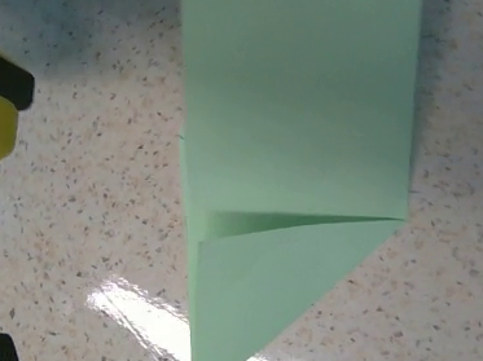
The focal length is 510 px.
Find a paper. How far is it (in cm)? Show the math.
Position in the image: (280, 181)
Endpoints: (184, 189), (407, 189)
Span in the image = 407 - 184 = 223 px
Physical span ~ 9.7 cm
Distance from the camera = focal length * physical span / span in the image = 510 * 9.7 / 223 = 22.2 cm
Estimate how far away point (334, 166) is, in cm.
22.0
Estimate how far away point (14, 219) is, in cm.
28.1
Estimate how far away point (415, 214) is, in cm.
21.6
